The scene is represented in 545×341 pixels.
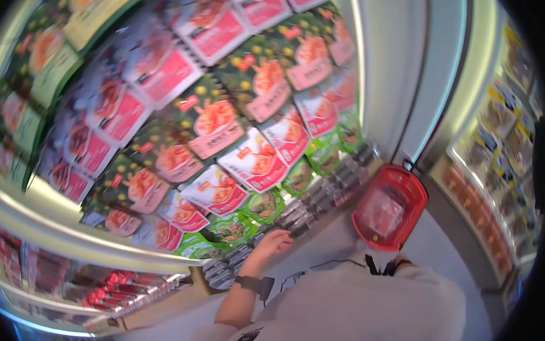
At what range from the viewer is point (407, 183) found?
1056 millimetres

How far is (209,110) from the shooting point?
0.477m

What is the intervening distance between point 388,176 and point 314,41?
929 mm

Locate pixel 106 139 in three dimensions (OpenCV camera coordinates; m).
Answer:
(-0.461, -0.087, 0.383)

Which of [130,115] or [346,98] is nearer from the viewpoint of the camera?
[130,115]

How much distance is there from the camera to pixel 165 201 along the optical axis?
63.6 centimetres

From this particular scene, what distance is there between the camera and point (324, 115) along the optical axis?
722 millimetres

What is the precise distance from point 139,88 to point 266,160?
0.474 m

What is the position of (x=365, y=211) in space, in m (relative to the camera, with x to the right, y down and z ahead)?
(0.601, 0.259, 1.109)

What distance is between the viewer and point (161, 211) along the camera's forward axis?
656mm

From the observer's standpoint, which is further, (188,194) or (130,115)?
(188,194)

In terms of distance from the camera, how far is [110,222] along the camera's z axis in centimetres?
48.4

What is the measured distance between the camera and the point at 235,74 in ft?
1.442

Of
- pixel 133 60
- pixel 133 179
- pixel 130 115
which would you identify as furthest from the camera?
pixel 133 179

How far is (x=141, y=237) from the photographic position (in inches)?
24.97

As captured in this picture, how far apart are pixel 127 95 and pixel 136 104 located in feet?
0.125

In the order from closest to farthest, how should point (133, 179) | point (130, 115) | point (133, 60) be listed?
point (133, 60)
point (130, 115)
point (133, 179)

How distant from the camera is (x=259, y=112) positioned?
1.790 feet

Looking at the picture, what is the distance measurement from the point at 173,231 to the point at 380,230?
1246 millimetres

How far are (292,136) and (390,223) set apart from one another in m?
0.936

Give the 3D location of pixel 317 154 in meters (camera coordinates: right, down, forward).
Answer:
(0.203, -0.072, 0.848)

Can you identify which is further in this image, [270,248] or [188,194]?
[188,194]

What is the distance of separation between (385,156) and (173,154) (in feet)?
4.075
